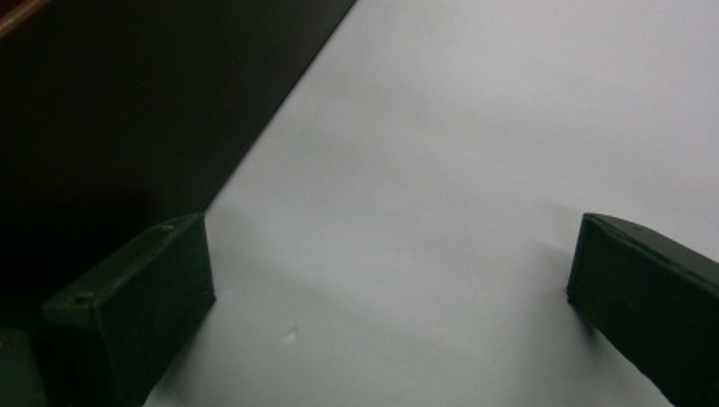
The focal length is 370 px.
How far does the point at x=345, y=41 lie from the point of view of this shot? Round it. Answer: ~17 cm
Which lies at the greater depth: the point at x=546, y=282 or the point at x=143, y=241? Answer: the point at x=546, y=282
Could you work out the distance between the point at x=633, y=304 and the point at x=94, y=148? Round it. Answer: ~13 cm
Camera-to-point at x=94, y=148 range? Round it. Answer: ~9 cm
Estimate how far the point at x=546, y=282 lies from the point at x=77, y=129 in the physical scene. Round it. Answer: ~14 cm
